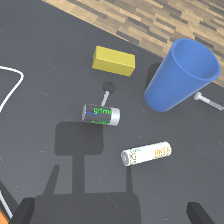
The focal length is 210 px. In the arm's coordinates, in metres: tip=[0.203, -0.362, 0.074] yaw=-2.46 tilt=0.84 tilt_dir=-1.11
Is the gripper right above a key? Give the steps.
Key: pixel (108, 90)
Where the gripper would land, going straight down: (70, 218)
Offset right in the picture ~ 0.043 m
Offset up in the picture ~ 0.188 m
Picture right, in the arm's axes = (cos(yaw), sin(yaw)) = (cos(-2.46), sin(-2.46)) = (-0.777, -0.630)
Picture up, in the arm's axes = (-sin(yaw), cos(yaw)) = (0.630, -0.777)
Move = offset right * picture right + offset up * picture up = 0.043 * (-0.777, -0.630) + 0.188 * (0.630, -0.777) = (0.085, -0.173) m
New position = tip + move = (0.203, -0.362) + (0.085, -0.173) = (0.288, -0.535) m
Length of the move = sqrt(0.085**2 + (-0.173)**2) = 0.193 m
Lined up (within 0.02 m)? 0.193 >= 0.02, so no
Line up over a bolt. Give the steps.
Bolt: pixel (199, 97)
Where the gripper would land, going straight down: (70, 218)
Offset right in the picture ~ 0.213 m
Offset up in the picture ~ 0.204 m
Picture right, in the arm's axes = (cos(yaw), sin(yaw)) = (cos(-2.46), sin(-2.46)) = (-0.777, -0.630)
Picture up, in the arm's axes = (-sin(yaw), cos(yaw)) = (0.630, -0.777)
Move = offset right * picture right + offset up * picture up = 0.213 * (-0.777, -0.630) + 0.204 * (0.630, -0.777) = (-0.037, -0.293) m
New position = tip + move = (0.203, -0.362) + (-0.037, -0.293) = (0.166, -0.655) m
Length of the move = sqrt((-0.037)**2 + (-0.293)**2) = 0.295 m
Lined up before the move (within 0.02 m)? 0.295 >= 0.02, so no
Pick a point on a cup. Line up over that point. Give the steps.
Cup: pixel (177, 79)
Where the gripper would land, going straight down: (70, 218)
Offset right in the picture ~ 0.114 m
Offset up in the picture ~ 0.165 m
Picture right, in the arm's axes = (cos(yaw), sin(yaw)) = (cos(-2.46), sin(-2.46)) = (-0.777, -0.630)
Picture up, in the arm's axes = (-sin(yaw), cos(yaw)) = (0.630, -0.777)
Move = offset right * picture right + offset up * picture up = 0.114 * (-0.777, -0.630) + 0.165 * (0.630, -0.777) = (0.015, -0.200) m
New position = tip + move = (0.203, -0.362) + (0.015, -0.200) = (0.218, -0.562) m
Length of the move = sqrt(0.015**2 + (-0.200)**2) = 0.201 m
Lined up before the move (within 0.02 m)? 0.201 >= 0.02, so no
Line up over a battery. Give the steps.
Battery: pixel (146, 152)
Where the gripper would land, going straight down: (70, 218)
Offset right in the picture ~ 0.092 m
Offset up in the picture ~ 0.082 m
Picture right, in the arm's axes = (cos(yaw), sin(yaw)) = (cos(-2.46), sin(-2.46)) = (-0.777, -0.630)
Picture up, in the arm's axes = (-sin(yaw), cos(yaw)) = (0.630, -0.777)
Move = offset right * picture right + offset up * picture up = 0.092 * (-0.777, -0.630) + 0.082 * (0.630, -0.777) = (-0.020, -0.122) m
New position = tip + move = (0.203, -0.362) + (-0.020, -0.122) = (0.183, -0.484) m
Length of the move = sqrt((-0.020)**2 + (-0.122)**2) = 0.124 m
Lined up before the move (within 0.02 m)? 0.124 >= 0.02, so no
